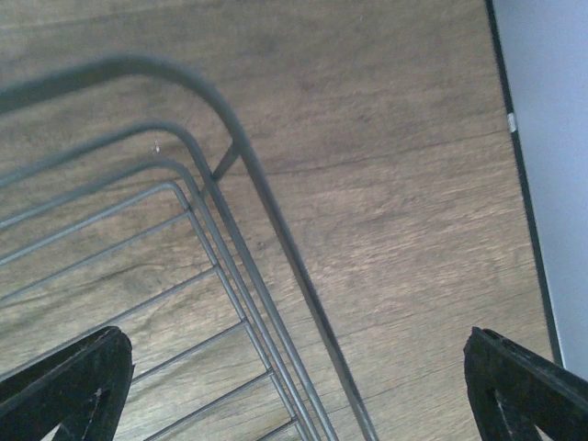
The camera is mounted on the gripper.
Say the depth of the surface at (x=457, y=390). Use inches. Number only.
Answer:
9.4
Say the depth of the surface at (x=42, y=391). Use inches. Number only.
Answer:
2.5
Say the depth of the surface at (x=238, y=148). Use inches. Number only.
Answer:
7.7
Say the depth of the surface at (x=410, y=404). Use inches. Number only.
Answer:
9.1
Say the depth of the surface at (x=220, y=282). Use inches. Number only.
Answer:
7.7
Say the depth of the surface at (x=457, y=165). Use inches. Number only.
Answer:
9.0
